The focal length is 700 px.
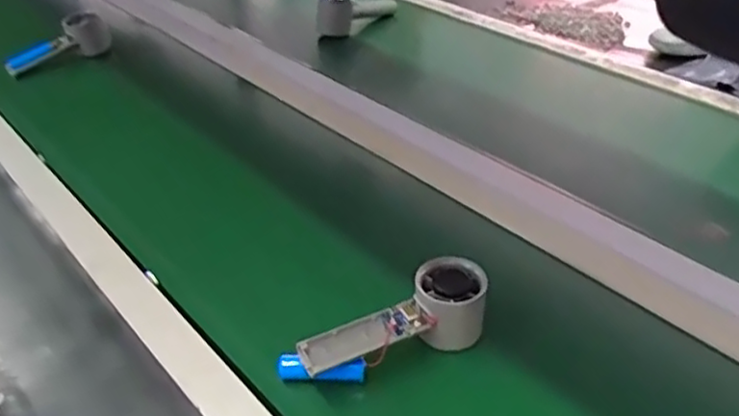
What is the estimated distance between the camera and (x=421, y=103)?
1518 mm

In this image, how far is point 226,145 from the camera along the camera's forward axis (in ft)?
4.17

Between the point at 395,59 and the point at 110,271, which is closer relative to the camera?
the point at 110,271

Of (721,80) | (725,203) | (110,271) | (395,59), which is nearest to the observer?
(110,271)

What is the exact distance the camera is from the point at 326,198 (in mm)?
1351

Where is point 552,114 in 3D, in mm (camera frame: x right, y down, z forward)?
(476, -244, 1808)

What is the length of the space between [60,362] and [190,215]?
724 mm

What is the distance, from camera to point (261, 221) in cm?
139.0

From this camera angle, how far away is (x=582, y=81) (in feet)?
5.78

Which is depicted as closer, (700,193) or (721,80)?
(721,80)

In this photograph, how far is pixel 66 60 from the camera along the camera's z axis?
100.4cm

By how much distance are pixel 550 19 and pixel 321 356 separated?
77.7 centimetres

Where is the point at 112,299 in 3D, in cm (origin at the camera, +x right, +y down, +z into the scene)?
(-22.8, 8.1, 61.7)

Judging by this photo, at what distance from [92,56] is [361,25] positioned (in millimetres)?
413

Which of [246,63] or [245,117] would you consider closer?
[246,63]

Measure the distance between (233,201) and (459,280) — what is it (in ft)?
2.79

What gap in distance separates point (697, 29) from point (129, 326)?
56.0cm

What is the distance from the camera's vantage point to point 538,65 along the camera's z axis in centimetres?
166.4

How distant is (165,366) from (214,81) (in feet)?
2.10

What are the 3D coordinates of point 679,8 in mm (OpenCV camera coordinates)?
(53, -34, 119)

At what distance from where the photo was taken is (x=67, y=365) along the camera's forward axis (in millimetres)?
577

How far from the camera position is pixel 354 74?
125.6 cm

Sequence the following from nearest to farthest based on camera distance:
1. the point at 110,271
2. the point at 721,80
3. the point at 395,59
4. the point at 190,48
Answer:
the point at 110,271, the point at 721,80, the point at 190,48, the point at 395,59
